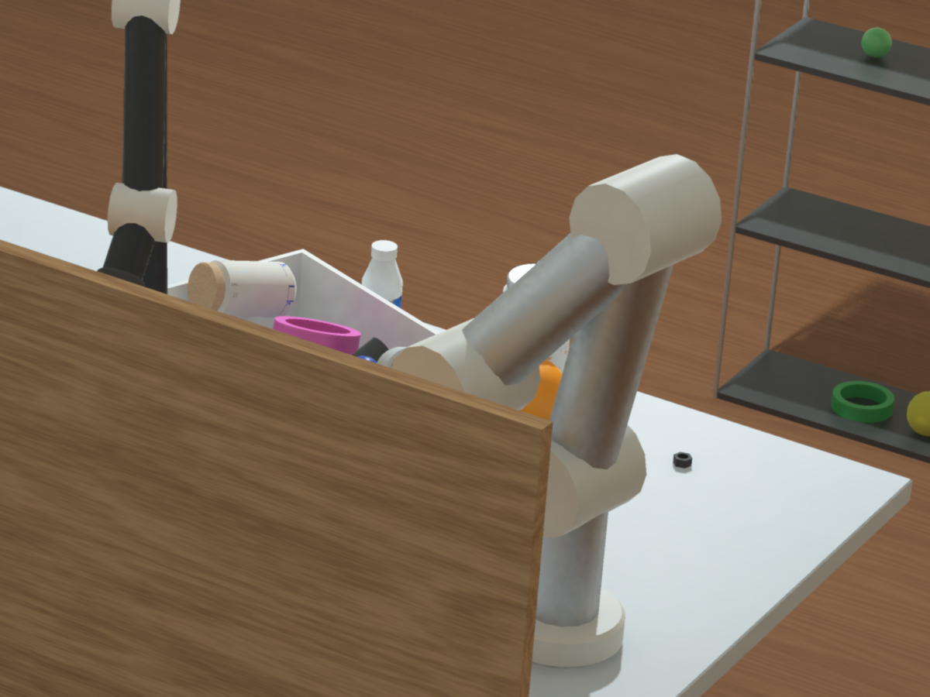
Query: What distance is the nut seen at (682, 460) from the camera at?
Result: 406 centimetres
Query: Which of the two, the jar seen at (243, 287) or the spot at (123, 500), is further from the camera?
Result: The jar seen at (243, 287)
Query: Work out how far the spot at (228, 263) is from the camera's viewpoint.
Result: 412 centimetres
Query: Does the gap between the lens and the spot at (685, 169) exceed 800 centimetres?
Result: No
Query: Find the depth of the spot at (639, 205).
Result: 339 centimetres
